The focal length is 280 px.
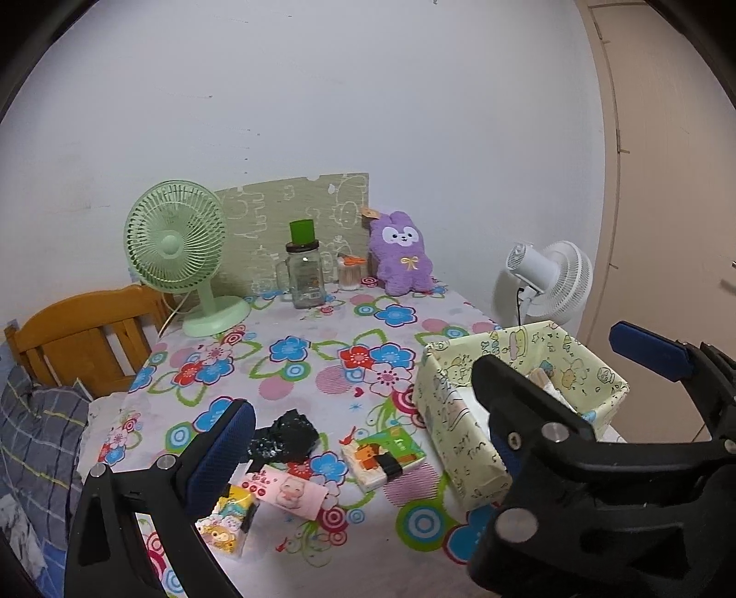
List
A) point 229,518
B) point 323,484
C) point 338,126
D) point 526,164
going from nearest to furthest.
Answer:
point 229,518, point 323,484, point 338,126, point 526,164

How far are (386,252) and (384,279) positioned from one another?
63mm

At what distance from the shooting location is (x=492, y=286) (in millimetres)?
918

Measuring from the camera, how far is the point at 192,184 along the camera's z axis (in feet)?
1.220

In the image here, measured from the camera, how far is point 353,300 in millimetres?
639

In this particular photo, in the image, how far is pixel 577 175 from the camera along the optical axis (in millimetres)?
791

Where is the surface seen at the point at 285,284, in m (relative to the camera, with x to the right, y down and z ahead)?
(-0.226, -0.098, 0.721)

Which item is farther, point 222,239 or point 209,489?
point 222,239

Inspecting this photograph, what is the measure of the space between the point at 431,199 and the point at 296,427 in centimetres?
68.4

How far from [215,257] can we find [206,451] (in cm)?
48.0

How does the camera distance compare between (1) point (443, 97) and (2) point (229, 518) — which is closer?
(2) point (229, 518)

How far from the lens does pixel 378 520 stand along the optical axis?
0.714ft

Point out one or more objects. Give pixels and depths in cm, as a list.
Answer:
- yellow cartoon packet (227, 519): 18.6 cm
- pink packet (287, 490): 23.6 cm

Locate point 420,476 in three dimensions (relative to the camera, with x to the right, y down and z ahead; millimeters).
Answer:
(51, 160, 259)

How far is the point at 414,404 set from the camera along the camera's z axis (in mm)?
354

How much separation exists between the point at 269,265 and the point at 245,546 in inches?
25.03

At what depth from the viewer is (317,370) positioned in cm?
42.3

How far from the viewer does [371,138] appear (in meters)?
0.608
